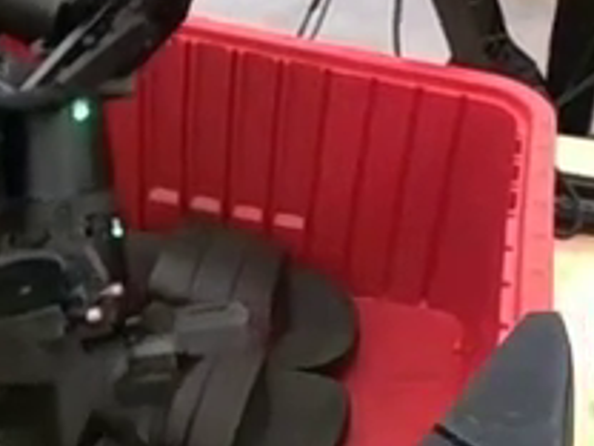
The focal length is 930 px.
Comparing how far pixel (484, 295) and pixel (109, 318) are from the camera, the nearer is pixel (109, 318).
Of pixel (552, 92) and pixel (529, 324), nearest the camera position is pixel (529, 324).
Checking pixel (27, 321) against pixel (326, 418), the one with less depth is pixel (27, 321).
The z-distance from the camera to pixel (4, 384) is 44 cm.
In the real scene, pixel (326, 418) and pixel (27, 321) are separated by 24 cm, point to point.
